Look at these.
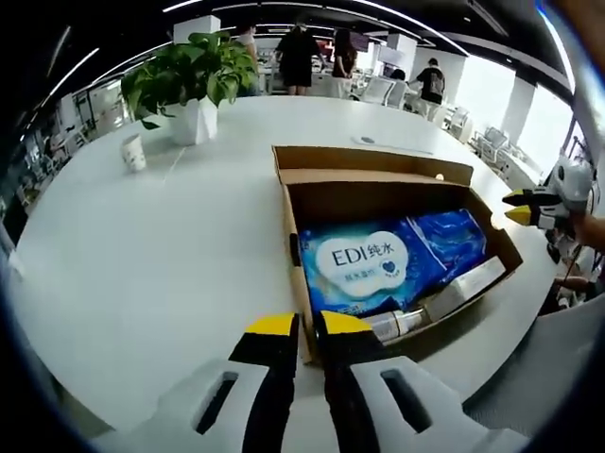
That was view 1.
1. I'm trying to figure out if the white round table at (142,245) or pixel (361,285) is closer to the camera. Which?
Pixel (361,285)
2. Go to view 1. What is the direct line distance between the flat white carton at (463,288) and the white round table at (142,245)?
415mm
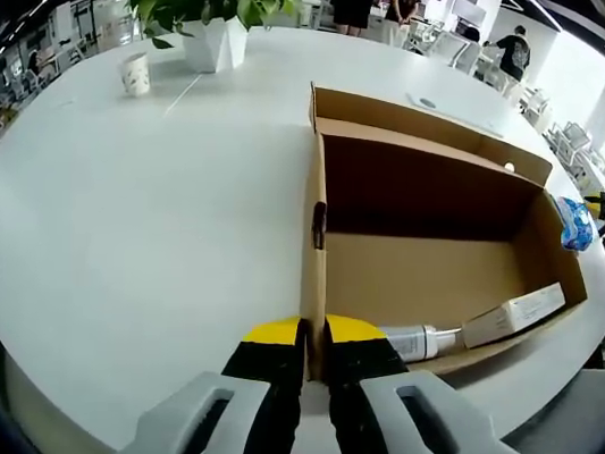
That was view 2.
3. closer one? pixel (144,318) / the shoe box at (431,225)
Pixel (144,318)
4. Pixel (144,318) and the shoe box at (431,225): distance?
297mm
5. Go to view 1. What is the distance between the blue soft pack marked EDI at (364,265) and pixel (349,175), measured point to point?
152mm
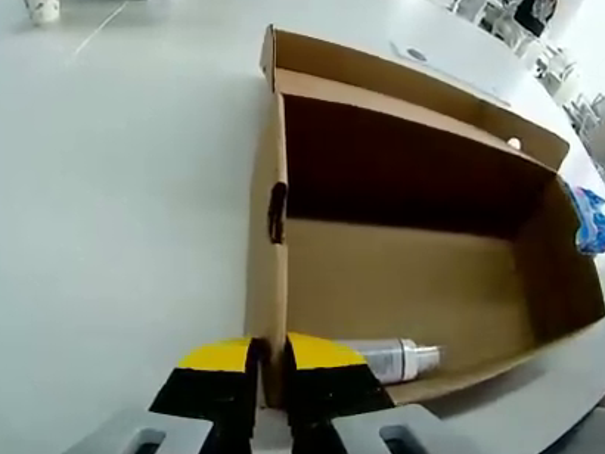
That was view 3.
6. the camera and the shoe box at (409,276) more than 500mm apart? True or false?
False
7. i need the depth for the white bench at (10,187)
170mm
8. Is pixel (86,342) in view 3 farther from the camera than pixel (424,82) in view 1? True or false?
False
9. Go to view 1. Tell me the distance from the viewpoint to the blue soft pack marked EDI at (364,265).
202mm
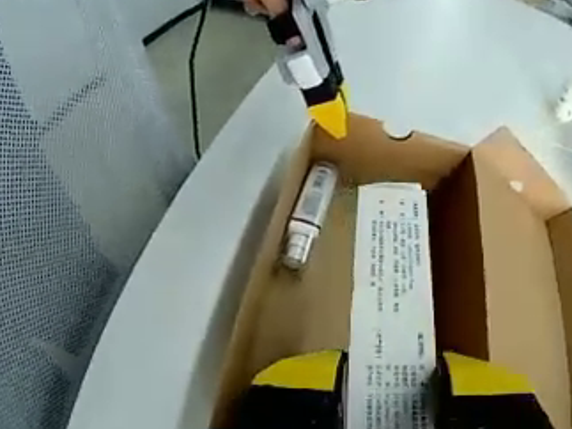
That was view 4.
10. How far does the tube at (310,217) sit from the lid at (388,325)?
220mm
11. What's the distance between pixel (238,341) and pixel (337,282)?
134mm
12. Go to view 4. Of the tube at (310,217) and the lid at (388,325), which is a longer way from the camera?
The tube
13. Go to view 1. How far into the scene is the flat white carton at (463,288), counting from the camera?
149mm
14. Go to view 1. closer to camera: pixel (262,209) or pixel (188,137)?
Pixel (262,209)
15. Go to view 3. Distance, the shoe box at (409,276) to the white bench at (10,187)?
333mm
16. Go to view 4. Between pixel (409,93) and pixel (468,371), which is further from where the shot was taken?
Pixel (409,93)
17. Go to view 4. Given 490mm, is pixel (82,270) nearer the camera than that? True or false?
True
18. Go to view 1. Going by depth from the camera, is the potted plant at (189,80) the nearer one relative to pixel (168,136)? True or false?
True
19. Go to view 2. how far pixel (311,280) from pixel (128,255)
192mm
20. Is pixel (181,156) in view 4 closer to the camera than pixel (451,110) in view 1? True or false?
True
